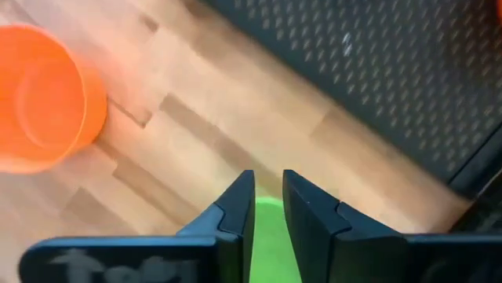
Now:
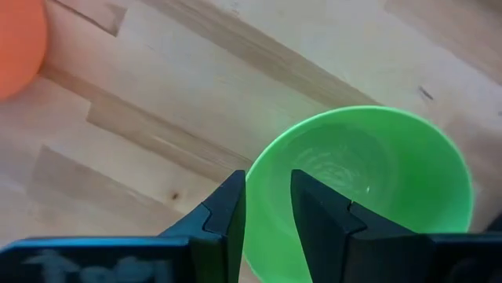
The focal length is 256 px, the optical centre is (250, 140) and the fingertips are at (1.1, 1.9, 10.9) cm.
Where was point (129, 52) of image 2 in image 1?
[149, 138]
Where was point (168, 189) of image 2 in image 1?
[153, 228]
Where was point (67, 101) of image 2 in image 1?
[103, 160]
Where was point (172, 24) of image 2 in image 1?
[178, 127]
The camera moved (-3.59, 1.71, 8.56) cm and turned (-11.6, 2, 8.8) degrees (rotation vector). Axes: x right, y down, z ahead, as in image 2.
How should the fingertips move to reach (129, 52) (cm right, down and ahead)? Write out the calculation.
In image 1: (149, 138)
Lens distortion: small
Corrected for the turn = (149, 138) rotated by (11.6, -2, -8.8) degrees = (134, 102)
Shift in y = 102 − 52 = 50 px
Pixels from centre = 102 − 140 = -38 px
Depth = (focal length × move down − pixels from centre × move ahead) ÷ shift = (256 × 1.71 − (-38) × 8.56) ÷ 50 = (437.76 − (-325.28)) ÷ 50 = 763.04 ÷ 50 = 15.3 cm
Right of the camera = (x − centre x) × depth ÷ focal length = (129 − 250) × 15.3 ÷ 256 = -7.2 cm
Down from the camera = (y − centre y) × depth ÷ focal length = (52 − 140) × 15.3 ÷ 256 = -5.3 cm
Offset = (right, down, depth) − fingertips = (-7.2, -5.3, 15.3) − (1.1, 1.9, 10.9) = (-8.3, -7.2, 4.4) cm
Would the fingertips close on that exact spot? no
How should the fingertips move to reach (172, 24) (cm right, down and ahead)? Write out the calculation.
In image 1: (178, 127)
Lens distortion: small
Corrected for the turn = (178, 127) rotated by (11.6, -2, -8.8) degrees = (161, 86)
Shift in y = 86 − 24 = 62 px
Pixels from centre = 86 − 140 = -54 px
Depth = (focal length × move down − pixels from centre × move ahead) ÷ shift = (256 × 1.71 − (-54) × 8.56) ÷ 62 = (437.76 − (-462.24)) ÷ 62 = 900 ÷ 62 = 14.5 cm
Right of the camera = (x − centre x) × depth ÷ focal length = (172 − 250) × 14.5 ÷ 256 = -4.4 cm
Down from the camera = (y − centre y) × depth ÷ focal length = (24 − 140) × 14.5 ÷ 256 = -6.6 cm
Offset = (right, down, depth) − fingertips = (-4.4, -6.6, 14.5) − (1.1, 1.9, 10.9) = (-5.5, -8.5, 3.6) cm
Would the fingertips close on that exact spot? no
